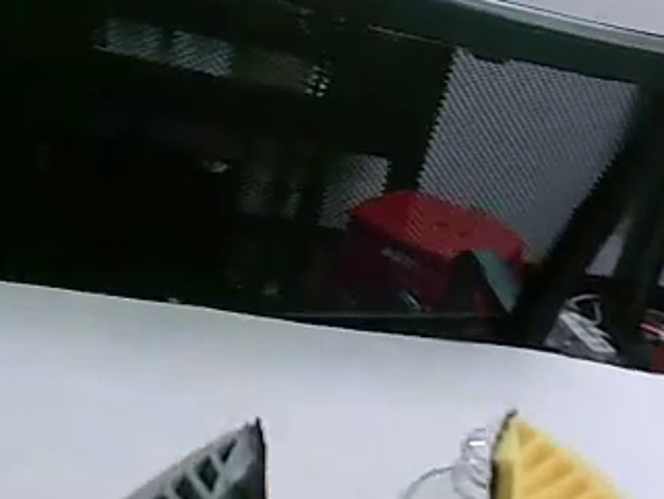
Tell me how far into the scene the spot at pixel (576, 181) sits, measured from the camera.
63.6 centimeters
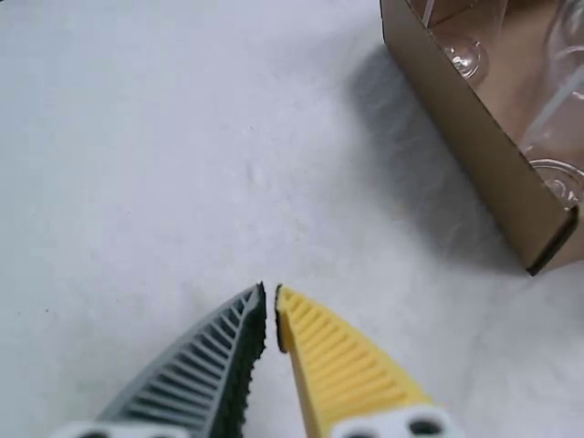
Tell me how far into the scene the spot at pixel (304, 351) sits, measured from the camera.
10.2 centimeters
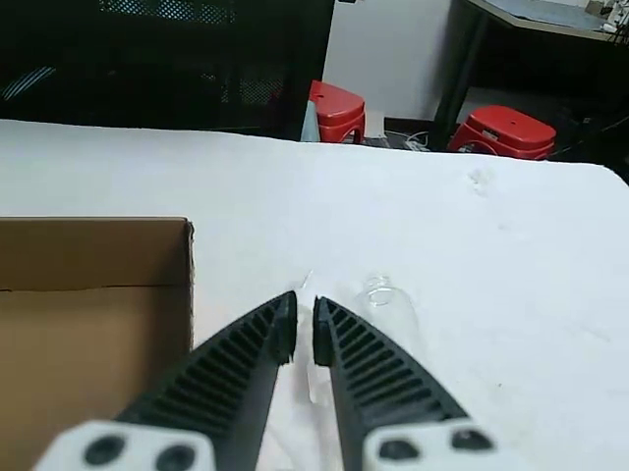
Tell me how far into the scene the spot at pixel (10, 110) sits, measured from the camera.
58.0 centimeters
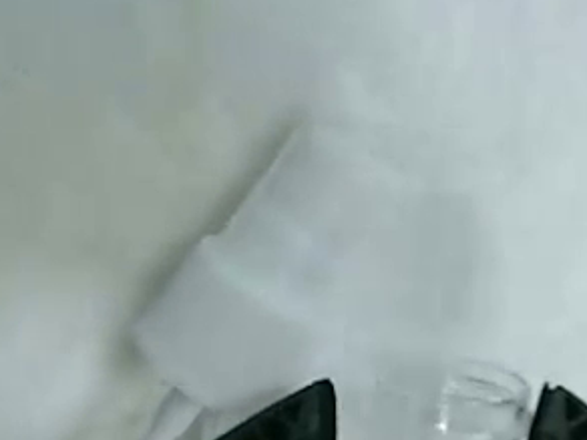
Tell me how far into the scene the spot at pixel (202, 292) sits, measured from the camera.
14.7 centimeters
